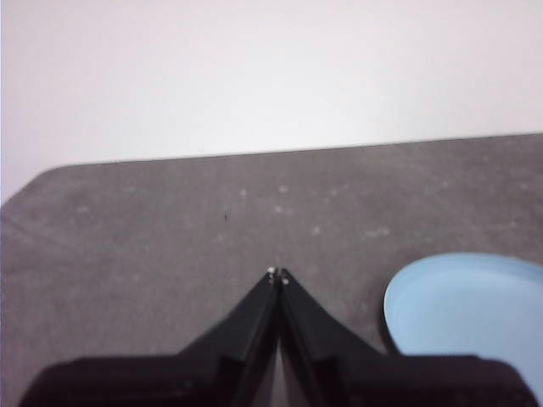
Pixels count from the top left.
> Can you tell how far the point at (75, 274) is from the camera?
The camera is 42.7 cm from the point at (75, 274).
> Depth to the point at (59, 257), please.
Depth: 45.8 cm.
> which one is more distant the point at (131, 203) or the point at (80, 154)
The point at (80, 154) is the more distant one.
> The point at (293, 36) is how far from the camera?
Roughly 71.2 cm from the viewpoint.
> Pick the farther one: the point at (412, 171) or the point at (496, 366).
The point at (412, 171).
